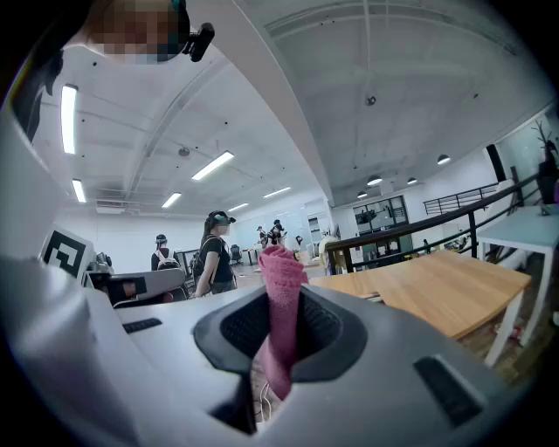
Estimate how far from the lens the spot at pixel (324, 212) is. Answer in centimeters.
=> 577.5 cm or so.
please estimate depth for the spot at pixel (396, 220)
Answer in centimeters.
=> About 516.8 cm from the camera.
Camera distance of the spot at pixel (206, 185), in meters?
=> Its depth is about 4.610 m.
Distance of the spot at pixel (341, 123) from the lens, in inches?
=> The depth is 105.3 in.
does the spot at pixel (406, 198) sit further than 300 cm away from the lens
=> yes
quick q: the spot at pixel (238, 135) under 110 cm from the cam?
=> no
